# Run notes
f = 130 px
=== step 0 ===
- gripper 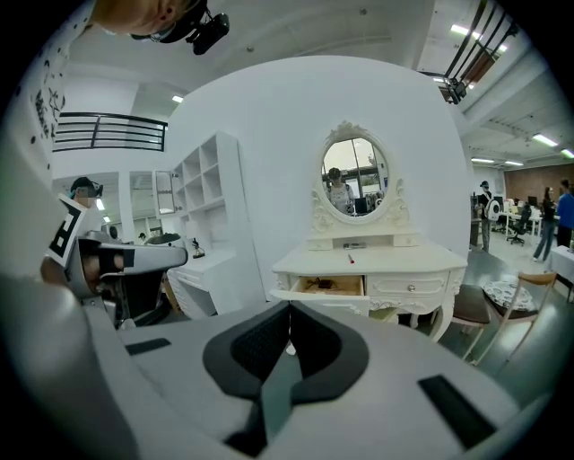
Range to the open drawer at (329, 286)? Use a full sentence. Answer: The open drawer at (329, 286) appears at a camera distance of 0.695 m.
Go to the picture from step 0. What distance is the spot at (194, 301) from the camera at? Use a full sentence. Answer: The distance from the camera to the spot at (194, 301) is 1.243 m.
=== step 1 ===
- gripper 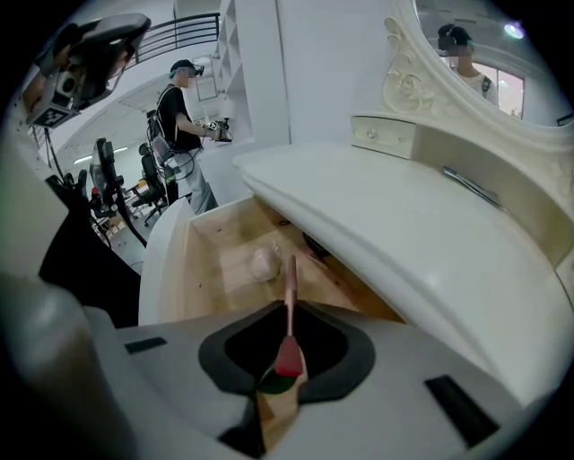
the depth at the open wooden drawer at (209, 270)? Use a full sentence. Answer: The open wooden drawer at (209, 270) appears at a camera distance of 0.224 m.
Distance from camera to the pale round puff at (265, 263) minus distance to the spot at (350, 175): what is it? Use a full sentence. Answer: The pale round puff at (265, 263) sits deeper in the scene than the spot at (350, 175), by 0.048 m.
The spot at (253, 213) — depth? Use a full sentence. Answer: Judging by eye, the spot at (253, 213) is 0.275 m from the camera.
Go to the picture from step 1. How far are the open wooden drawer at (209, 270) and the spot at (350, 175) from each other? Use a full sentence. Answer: The estimated distance from the spot at (350, 175) to the open wooden drawer at (209, 270) is 0.270 m.
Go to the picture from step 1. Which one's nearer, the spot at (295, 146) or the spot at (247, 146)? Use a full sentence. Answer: Measured from the camera, the closer of the spot at (295, 146) and the spot at (247, 146) is the spot at (295, 146).
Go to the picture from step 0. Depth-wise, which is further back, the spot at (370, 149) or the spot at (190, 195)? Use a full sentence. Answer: Comparing the spot at (370, 149) with the spot at (190, 195), the object at greater depth is the spot at (190, 195).
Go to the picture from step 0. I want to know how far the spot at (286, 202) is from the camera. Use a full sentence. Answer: Judging by eye, the spot at (286, 202) is 1.110 m from the camera.
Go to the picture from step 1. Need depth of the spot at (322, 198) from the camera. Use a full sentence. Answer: The depth of the spot at (322, 198) is 0.109 m.
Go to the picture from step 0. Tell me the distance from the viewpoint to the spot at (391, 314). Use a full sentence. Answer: The spot at (391, 314) is at a depth of 0.591 m.
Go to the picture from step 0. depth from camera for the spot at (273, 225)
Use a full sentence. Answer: Along the camera's viewing axis, the spot at (273, 225) is 1.215 m out.
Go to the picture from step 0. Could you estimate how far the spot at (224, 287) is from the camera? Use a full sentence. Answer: The distance from the camera to the spot at (224, 287) is 1.006 m.
